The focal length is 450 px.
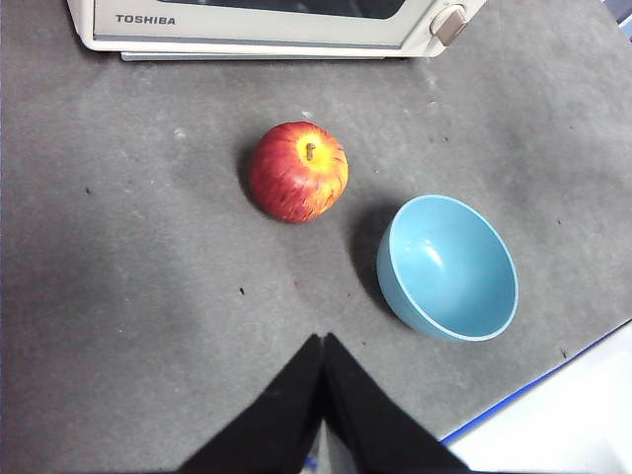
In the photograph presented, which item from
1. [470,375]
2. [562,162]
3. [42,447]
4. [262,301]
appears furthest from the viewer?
[562,162]

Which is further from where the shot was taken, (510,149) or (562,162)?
(562,162)

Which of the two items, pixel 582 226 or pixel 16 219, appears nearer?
pixel 16 219

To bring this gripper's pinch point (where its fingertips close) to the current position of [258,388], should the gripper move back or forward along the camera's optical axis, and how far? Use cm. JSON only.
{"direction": "forward", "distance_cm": 18.0}

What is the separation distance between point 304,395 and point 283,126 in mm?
271

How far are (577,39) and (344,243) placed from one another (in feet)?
2.204

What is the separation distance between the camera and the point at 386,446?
0.069 meters

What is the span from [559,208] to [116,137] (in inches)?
19.09

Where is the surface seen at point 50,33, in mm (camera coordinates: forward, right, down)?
(349, -212, -159)

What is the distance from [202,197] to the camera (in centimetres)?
34.6

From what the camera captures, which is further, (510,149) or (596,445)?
(510,149)

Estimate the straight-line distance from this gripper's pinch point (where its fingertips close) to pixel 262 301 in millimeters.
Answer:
213

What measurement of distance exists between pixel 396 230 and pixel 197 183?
0.163m

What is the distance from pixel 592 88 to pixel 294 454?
0.825 meters

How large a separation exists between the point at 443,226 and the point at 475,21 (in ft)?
1.346

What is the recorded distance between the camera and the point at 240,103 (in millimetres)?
401

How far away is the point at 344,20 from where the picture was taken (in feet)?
1.324

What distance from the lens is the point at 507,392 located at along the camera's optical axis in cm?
39.2

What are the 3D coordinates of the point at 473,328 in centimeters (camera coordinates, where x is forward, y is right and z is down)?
(35.5, 11.8, 7.2)

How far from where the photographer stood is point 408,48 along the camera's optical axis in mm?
478

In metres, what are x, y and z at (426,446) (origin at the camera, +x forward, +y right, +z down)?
(0.069, 0.016, 0.032)

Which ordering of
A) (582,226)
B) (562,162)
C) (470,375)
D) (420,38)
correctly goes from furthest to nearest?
(562,162) > (582,226) > (420,38) > (470,375)

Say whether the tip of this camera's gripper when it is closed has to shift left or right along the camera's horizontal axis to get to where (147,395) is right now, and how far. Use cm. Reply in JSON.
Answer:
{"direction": "left", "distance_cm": 10.8}

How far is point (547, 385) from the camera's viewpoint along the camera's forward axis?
0.415 metres

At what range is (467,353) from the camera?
15.47 inches

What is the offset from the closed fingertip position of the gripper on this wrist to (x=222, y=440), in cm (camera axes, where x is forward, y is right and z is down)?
(-4.8, -1.8, 0.4)

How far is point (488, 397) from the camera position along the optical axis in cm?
38.2
